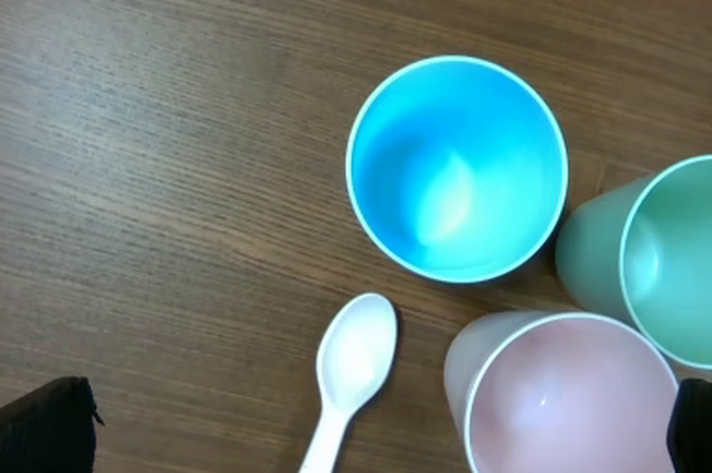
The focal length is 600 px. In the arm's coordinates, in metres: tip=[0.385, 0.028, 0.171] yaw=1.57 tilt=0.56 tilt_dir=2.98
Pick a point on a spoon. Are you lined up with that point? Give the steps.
Spoon: pixel (357, 344)
Where the gripper would land: (342, 308)
Gap right in the image ≈ 0.007 m
Gap up in the image ≈ -0.016 m
Image right, in the arm's axes = (cos(yaw), sin(yaw)) = (cos(1.57), sin(1.57)) = (0.001, 1.000)
Image up, in the arm's axes = (-sin(yaw), cos(yaw)) = (-1.000, 0.001)
Move = gap right * image right + gap up * image up = 0.007 * (0.001, 1.000) + (-0.016) * (-1.000, 0.001) = (0.016, 0.007) m
Goal = tip + move = (0.385, 0.028) + (0.016, 0.007) = (0.401, 0.035) m
Distance to move = sqrt(0.016^2 + 0.007^2) = 0.017 m
Lined up (within 0.02 m)? 0.017 < 0.02, so yes
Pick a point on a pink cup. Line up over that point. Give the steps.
Pink cup: pixel (526, 394)
Where the gripper would land: (342, 308)
Gap right in the image ≈ 0.082 m
Gap up in the image ≈ -0.037 m
Image right, in the arm's axes = (cos(yaw), sin(yaw)) = (cos(1.57), sin(1.57)) = (0.001, 1.000)
Image up, in the arm's axes = (-sin(yaw), cos(yaw)) = (-1.000, 0.001)
Move = gap right * image right + gap up * image up = 0.082 * (0.001, 1.000) + (-0.037) * (-1.000, 0.001) = (0.037, 0.082) m
Goal = tip + move = (0.385, 0.028) + (0.037, 0.082) = (0.422, 0.110) m
Distance to move = sqrt(0.037^2 + 0.082^2) = 0.090 m
Lined up to begin with (within 0.02 m)? 0.090 >= 0.02, so no
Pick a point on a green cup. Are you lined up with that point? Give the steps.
Green cup: pixel (690, 248)
Where the gripper would land: (342, 308)
Gap right in the image ≈ 0.158 m
Gap up in the image ≈ 0.028 m
Image right, in the arm's axes = (cos(yaw), sin(yaw)) = (cos(1.57), sin(1.57)) = (0.001, 1.000)
Image up, in the arm's axes = (-sin(yaw), cos(yaw)) = (-1.000, 0.001)
Move = gap right * image right + gap up * image up = 0.158 * (0.001, 1.000) + 0.028 * (-1.000, 0.001) = (-0.028, 0.158) m
Goal = tip + move = (0.385, 0.028) + (-0.028, 0.158) = (0.357, 0.186) m
Distance to move = sqrt((-0.028)^2 + 0.158^2) = 0.160 m
Lined up (within 0.02 m)? 0.160 >= 0.02, so no
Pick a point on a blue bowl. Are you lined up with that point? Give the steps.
Blue bowl: pixel (455, 146)
Where the gripper would land: (342, 308)
Gap right in the image ≈ 0.051 m
Gap up in the image ≈ 0.075 m
Image right, in the arm's axes = (cos(yaw), sin(yaw)) = (cos(1.57), sin(1.57)) = (0.001, 1.000)
Image up, in the arm's axes = (-sin(yaw), cos(yaw)) = (-1.000, 0.001)
Move = gap right * image right + gap up * image up = 0.051 * (0.001, 1.000) + 0.075 * (-1.000, 0.001) = (-0.075, 0.051) m
Goal = tip + move = (0.385, 0.028) + (-0.075, 0.051) = (0.310, 0.079) m
Distance to move = sqrt((-0.075)^2 + 0.051^2) = 0.091 m
Lined up (within 0.02 m)? 0.091 >= 0.02, so no
